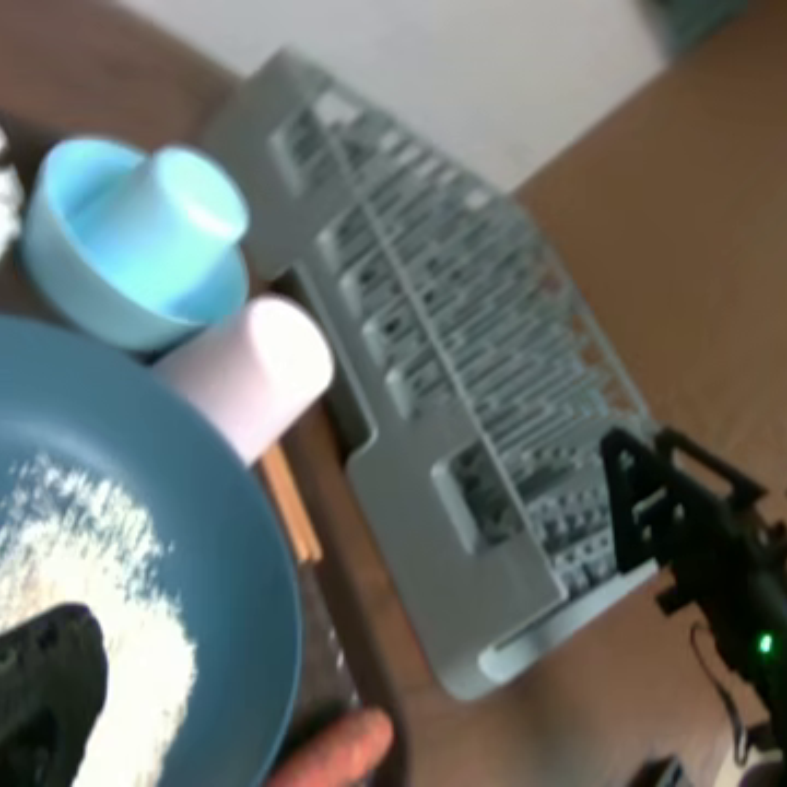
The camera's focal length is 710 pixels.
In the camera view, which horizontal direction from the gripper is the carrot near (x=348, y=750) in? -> left
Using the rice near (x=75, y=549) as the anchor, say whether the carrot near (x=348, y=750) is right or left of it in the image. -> right
